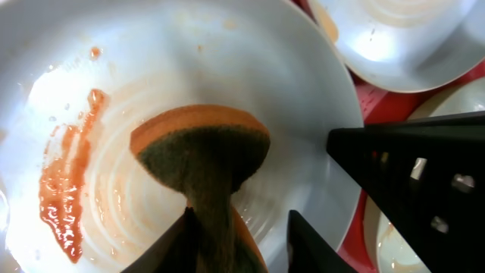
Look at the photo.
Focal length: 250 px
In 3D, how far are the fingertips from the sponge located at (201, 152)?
3.2 cm

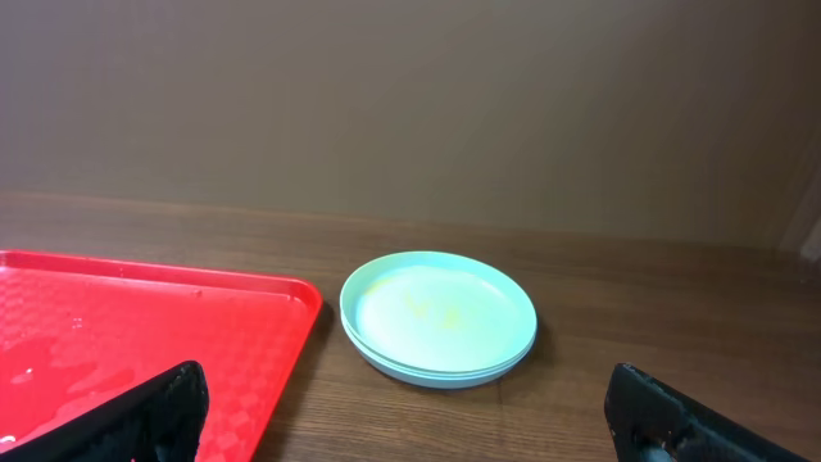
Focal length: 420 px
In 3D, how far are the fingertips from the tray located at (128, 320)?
39.8 cm

